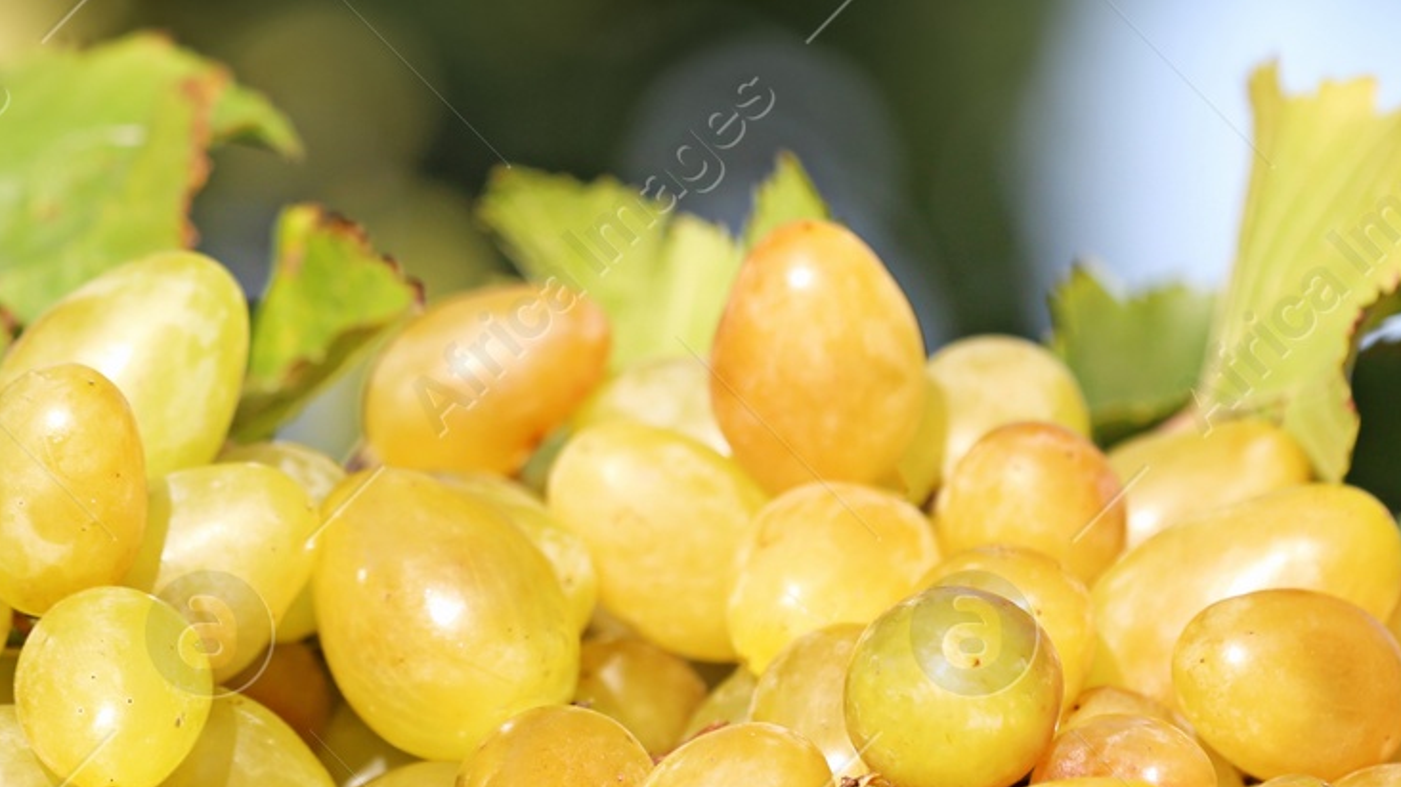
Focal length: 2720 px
The green grape at column 438, row 614 is how far from the camera?
Approx. 200 mm
Give me the width of the green grape at column 438, row 614, please.
Approx. 18 mm
